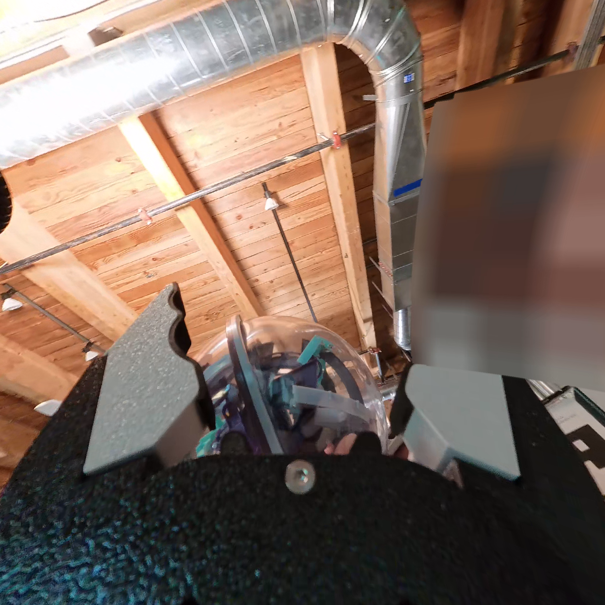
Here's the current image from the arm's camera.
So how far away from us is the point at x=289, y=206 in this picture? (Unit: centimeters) 244.3 cm
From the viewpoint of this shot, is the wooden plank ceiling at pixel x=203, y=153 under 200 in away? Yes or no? yes
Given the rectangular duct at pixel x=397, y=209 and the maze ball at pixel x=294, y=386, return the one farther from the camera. the rectangular duct
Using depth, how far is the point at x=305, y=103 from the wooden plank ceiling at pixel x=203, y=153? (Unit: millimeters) 889 mm
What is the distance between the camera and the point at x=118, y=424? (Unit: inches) 2.5 in
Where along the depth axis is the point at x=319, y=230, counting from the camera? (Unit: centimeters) 268.2 cm
